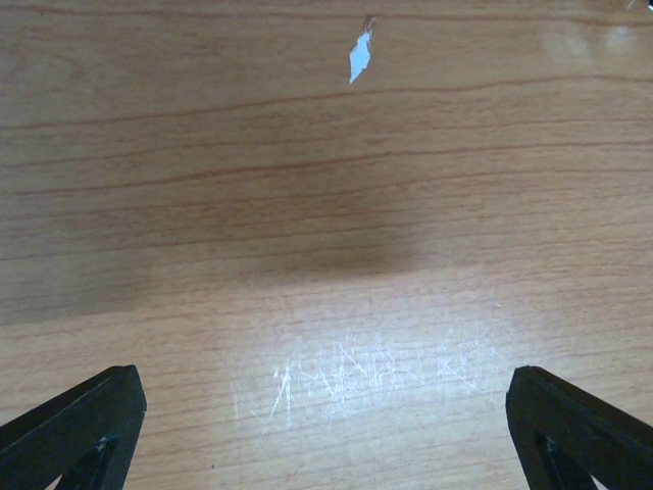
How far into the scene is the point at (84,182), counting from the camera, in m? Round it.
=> 0.11 metres
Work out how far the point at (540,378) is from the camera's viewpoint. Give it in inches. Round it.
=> 3 inches
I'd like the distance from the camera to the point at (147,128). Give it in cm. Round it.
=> 11 centimetres
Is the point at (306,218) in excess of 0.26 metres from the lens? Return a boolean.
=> False
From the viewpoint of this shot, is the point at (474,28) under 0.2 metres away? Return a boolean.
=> True
